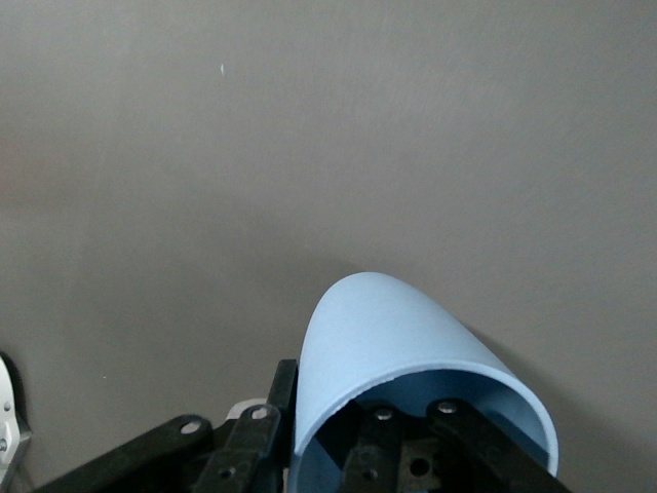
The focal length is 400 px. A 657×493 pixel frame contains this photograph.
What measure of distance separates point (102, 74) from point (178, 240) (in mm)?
222

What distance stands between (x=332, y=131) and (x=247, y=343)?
0.18m

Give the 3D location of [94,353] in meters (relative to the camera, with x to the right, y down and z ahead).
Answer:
(-0.266, 0.116, 0.444)

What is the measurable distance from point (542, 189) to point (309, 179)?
158 mm

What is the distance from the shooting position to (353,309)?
0.17 m

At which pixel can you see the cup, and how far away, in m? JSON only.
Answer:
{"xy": [391, 330], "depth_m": 0.135}

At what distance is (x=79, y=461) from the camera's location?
1.515ft

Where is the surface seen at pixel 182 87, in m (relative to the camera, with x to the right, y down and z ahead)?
(-0.140, -0.153, 0.370)

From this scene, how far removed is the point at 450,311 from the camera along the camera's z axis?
249 mm

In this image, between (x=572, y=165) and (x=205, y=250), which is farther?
(x=205, y=250)

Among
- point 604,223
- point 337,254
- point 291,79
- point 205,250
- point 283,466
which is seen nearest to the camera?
point 283,466

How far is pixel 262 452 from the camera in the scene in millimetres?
97

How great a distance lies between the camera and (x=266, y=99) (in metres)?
0.32

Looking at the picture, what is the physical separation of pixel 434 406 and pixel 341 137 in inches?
8.48

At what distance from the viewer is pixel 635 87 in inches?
7.95

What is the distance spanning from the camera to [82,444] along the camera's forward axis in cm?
45.8

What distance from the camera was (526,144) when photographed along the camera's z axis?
227 mm
